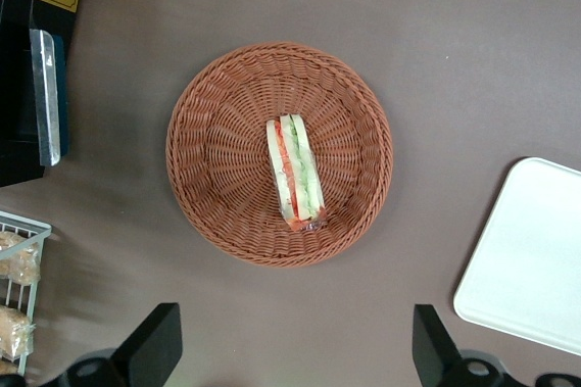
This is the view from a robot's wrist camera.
Prompt: How far forward along the tool axis does the sandwich sit relative to the gripper's fingertips?
1: 59.6 inches
2: 12.4 inches
3: 27.2 inches
Response: 2

Prompt: How do I reposition the tool tip sideways and up or down so it's aimed at the sandwich?
1: left: 1.1 inches and up: 0.4 inches
2: right: 1.1 inches and up: 0.4 inches
Response: 1

Prompt: I need to line up with the round reddish-brown wicker basket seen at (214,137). How far sideways?
1: right: 5.7 inches
2: left: 5.7 inches
Response: 2

Prompt: fingertips to the round reddish-brown wicker basket, forward component along the tool axis only?
1: 40.5 inches
2: 25.3 inches
3: 15.7 inches
Response: 3

